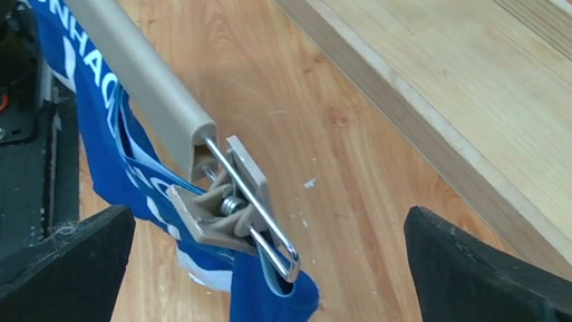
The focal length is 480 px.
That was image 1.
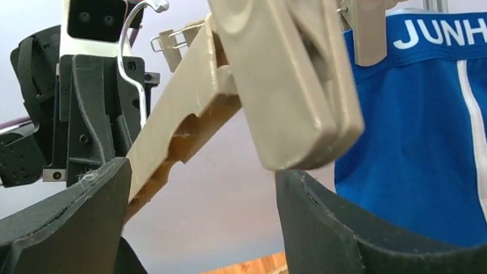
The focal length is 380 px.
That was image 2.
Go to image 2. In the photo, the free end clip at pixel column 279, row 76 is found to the right of the gripper.
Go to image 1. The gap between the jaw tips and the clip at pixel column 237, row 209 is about 0.4 inches.
